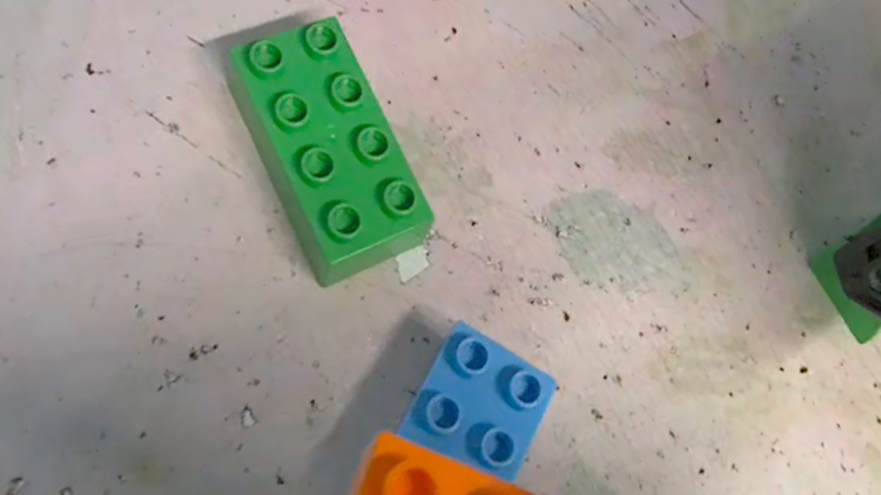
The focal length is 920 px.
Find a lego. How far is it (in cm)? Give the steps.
Pixel: (318, 131)
Edges: (277, 34), (381, 260)
Apparent size = sqrt((381 - 277)**2 + (260 - 34)**2) = 249 px
True size ~ 6.4 cm
Depth = focal length * true size / apparent size = 920 * 6.4 / 249 = 23.6 cm
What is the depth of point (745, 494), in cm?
27.5
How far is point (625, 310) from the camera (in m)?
0.282
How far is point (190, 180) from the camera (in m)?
0.253
